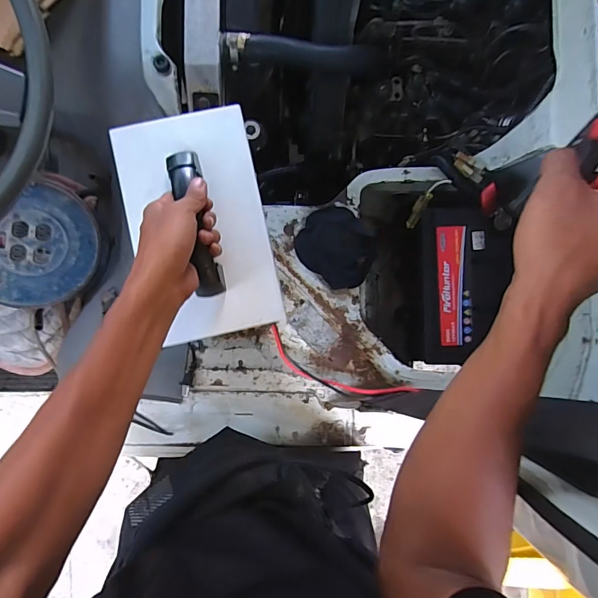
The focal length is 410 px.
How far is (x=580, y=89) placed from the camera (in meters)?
0.56

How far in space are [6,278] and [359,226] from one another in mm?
690

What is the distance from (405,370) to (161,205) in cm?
47.8

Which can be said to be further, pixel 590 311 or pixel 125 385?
pixel 590 311

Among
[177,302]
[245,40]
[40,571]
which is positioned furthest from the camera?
[245,40]

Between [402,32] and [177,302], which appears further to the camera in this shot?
[402,32]

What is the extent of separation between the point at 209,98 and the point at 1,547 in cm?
66.5

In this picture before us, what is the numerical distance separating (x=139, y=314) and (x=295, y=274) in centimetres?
40.4

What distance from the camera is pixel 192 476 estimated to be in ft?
1.61

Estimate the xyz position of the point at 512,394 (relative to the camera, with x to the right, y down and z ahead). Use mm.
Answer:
(160, 71, 304)

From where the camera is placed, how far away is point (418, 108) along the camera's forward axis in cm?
74.2

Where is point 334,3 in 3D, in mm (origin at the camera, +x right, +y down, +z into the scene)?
(60, -507, 694)

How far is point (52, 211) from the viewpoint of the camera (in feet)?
2.67

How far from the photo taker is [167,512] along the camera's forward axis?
45.5 centimetres

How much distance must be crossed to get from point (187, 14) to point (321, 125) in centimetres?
29.2

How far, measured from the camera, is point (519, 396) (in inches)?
11.96

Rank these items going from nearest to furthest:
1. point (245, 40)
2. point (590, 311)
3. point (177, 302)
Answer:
point (177, 302)
point (590, 311)
point (245, 40)

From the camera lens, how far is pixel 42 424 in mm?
317

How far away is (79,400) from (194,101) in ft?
1.83

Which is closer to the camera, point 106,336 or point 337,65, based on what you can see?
point 106,336

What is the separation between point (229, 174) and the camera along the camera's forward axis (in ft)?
1.65

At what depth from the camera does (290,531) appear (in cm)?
40.1

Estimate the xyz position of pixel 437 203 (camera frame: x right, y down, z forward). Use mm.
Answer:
(248, -172, 726)
